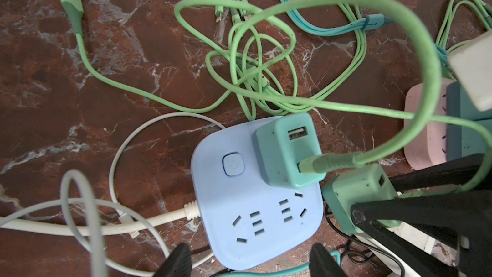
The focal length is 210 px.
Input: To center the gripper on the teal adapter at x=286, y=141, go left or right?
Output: right
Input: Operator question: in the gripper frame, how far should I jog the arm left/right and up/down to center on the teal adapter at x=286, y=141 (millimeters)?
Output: 22 to the right, then 31 up
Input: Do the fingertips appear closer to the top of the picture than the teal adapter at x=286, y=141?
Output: no
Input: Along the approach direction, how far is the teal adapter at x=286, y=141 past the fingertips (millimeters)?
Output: 44
